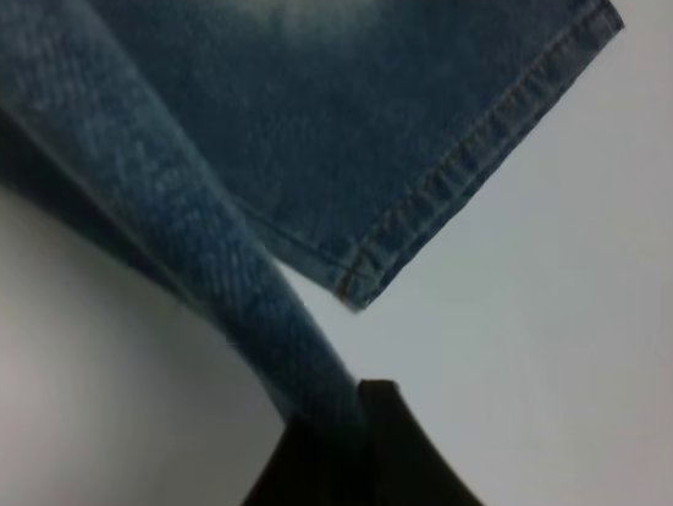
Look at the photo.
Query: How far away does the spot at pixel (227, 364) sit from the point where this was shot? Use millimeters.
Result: 321 mm
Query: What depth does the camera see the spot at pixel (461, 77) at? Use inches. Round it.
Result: 13 in
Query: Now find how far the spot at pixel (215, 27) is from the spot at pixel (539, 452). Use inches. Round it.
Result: 12 in
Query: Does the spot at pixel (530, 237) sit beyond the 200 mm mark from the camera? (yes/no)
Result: Yes
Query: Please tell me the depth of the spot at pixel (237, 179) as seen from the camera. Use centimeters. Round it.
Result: 29 cm
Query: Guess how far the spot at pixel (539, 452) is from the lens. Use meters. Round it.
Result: 0.43 m
